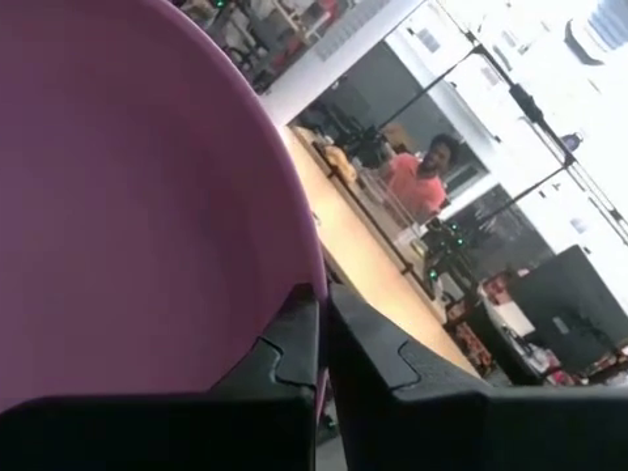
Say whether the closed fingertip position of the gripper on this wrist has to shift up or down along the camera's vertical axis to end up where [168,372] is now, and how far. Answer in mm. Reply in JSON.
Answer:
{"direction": "down", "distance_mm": 27}

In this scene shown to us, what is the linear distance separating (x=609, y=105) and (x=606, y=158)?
40.3 centimetres

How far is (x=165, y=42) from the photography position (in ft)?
0.368

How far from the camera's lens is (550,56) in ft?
11.130

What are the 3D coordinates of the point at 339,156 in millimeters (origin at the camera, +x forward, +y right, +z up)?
(2238, 130, 414)

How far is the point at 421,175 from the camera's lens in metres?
2.593

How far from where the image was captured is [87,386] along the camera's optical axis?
138 mm

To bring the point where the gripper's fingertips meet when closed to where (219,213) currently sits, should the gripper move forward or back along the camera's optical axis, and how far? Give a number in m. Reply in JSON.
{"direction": "forward", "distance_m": 0.023}

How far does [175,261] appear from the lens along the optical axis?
0.455 feet

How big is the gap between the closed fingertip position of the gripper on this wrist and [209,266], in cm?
4.8

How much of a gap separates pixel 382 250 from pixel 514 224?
3.699 feet

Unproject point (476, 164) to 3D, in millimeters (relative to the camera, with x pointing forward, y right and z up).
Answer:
(2720, 1017, 448)

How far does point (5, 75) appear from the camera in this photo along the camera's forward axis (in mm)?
127

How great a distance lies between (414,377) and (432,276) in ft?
8.209

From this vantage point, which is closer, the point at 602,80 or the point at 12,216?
the point at 12,216

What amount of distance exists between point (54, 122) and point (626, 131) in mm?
4077

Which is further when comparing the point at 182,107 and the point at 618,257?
the point at 618,257

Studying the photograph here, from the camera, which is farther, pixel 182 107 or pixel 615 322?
pixel 615 322

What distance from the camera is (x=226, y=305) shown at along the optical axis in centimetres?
13.7

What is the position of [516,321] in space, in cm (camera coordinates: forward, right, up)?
(242.4, 112.1, -47.6)

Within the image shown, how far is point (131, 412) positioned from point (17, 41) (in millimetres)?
136

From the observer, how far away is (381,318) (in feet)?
0.281

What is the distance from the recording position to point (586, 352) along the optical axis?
2294 mm

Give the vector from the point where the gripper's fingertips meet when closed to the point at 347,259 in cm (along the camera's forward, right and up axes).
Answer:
(142.9, 11.2, -6.8)

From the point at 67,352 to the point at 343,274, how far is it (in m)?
1.313

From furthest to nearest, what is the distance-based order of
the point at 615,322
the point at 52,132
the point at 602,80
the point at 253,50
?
the point at 253,50
the point at 602,80
the point at 615,322
the point at 52,132

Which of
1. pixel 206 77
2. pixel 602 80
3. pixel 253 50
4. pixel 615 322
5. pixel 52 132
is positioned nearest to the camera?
pixel 206 77
